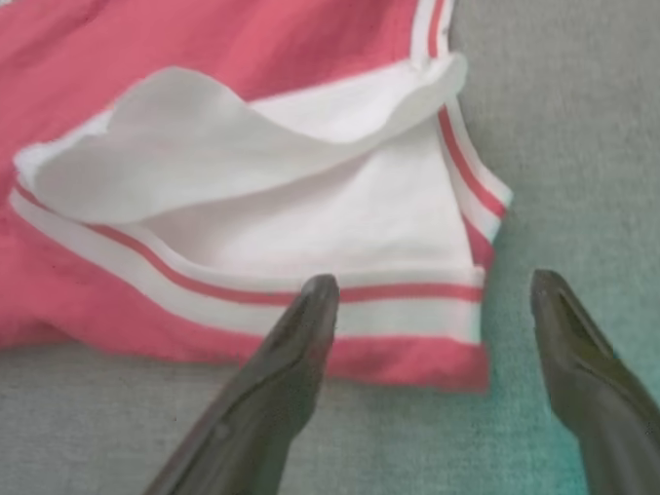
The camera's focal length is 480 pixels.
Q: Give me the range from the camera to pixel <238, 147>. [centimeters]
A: About 14.4 centimeters
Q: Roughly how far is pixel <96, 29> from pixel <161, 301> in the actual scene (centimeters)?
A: About 19.3 centimeters
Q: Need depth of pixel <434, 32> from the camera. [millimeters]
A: About 180 millimeters
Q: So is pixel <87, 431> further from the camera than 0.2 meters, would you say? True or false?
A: False
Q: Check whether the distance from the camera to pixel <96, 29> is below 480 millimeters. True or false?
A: True
